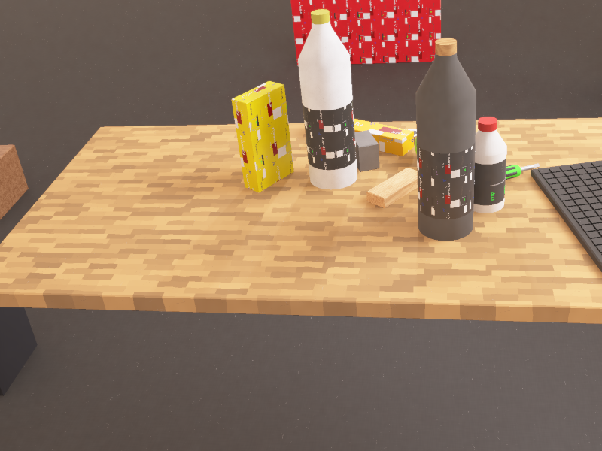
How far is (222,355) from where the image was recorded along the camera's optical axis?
236.5cm

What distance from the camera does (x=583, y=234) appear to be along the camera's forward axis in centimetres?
120.2

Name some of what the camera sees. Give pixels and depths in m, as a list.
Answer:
- box (263, 135): 1.399 m
- block (393, 188): 1.361 m
- bottle (327, 106): 1.334 m

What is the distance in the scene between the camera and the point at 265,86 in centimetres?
140.1

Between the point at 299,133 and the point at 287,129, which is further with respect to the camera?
the point at 299,133

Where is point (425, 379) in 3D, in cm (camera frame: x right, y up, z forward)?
(34.8, -43.0, 220.0)

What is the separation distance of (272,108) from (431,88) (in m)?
0.354

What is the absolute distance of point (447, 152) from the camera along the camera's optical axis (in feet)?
3.819

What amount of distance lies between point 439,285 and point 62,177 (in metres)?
0.811

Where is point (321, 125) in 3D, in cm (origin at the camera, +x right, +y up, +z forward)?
(3.6, 17.3, 135.5)

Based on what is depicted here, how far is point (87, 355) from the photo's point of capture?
2.425 meters

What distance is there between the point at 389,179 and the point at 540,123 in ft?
1.261

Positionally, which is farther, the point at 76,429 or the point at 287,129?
the point at 76,429

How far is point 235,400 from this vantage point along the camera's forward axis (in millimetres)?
2201

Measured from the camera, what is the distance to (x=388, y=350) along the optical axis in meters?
2.314

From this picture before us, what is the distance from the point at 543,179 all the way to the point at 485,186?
0.460 feet

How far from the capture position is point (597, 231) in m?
1.205

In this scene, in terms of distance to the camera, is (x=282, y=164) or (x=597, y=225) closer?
(x=597, y=225)
